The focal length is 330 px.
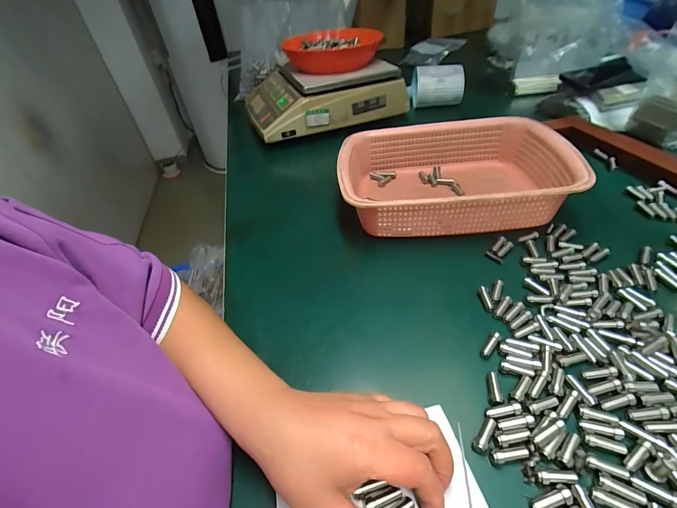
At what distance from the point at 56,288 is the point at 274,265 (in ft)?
0.806

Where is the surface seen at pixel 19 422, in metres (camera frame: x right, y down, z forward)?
(-0.146, 0.077, 0.152)

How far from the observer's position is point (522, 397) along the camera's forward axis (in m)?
0.272

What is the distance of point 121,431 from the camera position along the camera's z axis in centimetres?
18.3

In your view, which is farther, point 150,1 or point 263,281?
point 150,1

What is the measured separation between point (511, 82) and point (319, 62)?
462 mm

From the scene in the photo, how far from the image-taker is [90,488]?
0.533ft

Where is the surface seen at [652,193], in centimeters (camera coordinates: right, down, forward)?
(43.4, -8.4, 45.9)

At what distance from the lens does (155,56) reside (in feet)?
6.366

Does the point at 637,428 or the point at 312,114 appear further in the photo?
the point at 312,114

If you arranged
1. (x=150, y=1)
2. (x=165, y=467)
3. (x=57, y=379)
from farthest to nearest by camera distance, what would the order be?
(x=150, y=1)
(x=165, y=467)
(x=57, y=379)

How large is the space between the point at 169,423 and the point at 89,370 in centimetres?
5.7

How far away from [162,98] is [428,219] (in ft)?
7.514

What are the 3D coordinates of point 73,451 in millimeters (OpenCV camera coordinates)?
(-130, 97, 163)

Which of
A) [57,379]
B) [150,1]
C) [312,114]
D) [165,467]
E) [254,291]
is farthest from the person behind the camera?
[150,1]

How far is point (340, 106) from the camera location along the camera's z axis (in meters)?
0.678

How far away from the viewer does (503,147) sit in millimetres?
540

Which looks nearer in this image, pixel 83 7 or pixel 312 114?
pixel 312 114

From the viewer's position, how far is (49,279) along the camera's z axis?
19.8cm

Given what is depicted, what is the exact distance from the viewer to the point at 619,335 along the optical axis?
30.6 cm

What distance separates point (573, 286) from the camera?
351mm

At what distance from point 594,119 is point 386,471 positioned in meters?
0.724

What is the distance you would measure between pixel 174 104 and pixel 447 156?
2308mm
